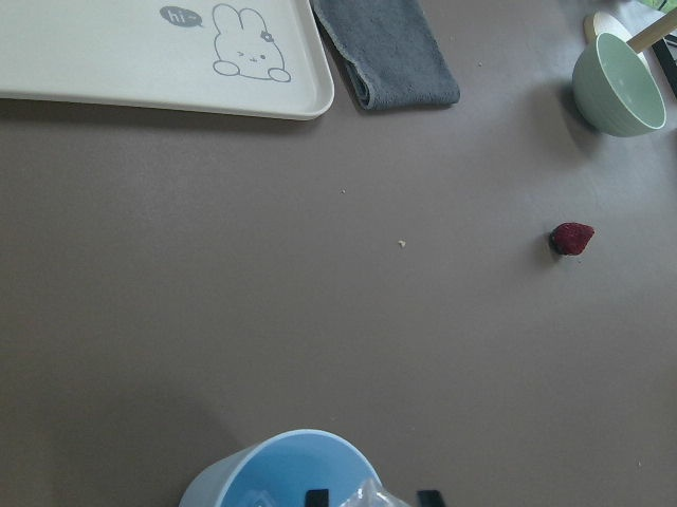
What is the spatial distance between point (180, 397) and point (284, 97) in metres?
0.218

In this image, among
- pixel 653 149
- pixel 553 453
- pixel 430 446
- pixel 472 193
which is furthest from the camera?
pixel 653 149

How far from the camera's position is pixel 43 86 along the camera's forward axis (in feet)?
0.877

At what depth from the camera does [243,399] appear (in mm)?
268

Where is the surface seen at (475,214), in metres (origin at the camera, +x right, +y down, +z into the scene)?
(0.118, -0.036, 0.427)

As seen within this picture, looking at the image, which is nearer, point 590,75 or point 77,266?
point 77,266

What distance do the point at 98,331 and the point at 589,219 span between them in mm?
485

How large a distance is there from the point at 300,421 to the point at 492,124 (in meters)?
0.355

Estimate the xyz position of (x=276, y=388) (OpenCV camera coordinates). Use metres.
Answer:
(-0.035, 0.075, 0.280)

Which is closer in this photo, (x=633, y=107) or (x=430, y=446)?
(x=430, y=446)

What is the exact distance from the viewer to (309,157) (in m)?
0.351

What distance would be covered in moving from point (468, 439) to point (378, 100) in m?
0.264

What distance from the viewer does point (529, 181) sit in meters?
0.490

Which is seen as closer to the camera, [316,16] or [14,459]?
[14,459]

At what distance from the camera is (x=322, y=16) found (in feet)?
1.313

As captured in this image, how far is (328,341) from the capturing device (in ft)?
1.011

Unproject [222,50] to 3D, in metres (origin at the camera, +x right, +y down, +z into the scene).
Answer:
(-0.081, -0.143, 0.341)

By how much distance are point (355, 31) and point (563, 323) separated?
1.026ft

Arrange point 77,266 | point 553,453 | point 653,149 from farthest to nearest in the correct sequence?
point 653,149
point 553,453
point 77,266

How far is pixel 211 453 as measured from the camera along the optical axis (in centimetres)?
25.0

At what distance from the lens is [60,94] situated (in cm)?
26.4

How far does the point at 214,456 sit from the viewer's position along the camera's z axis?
25.0 cm

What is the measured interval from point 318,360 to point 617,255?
15.53 inches
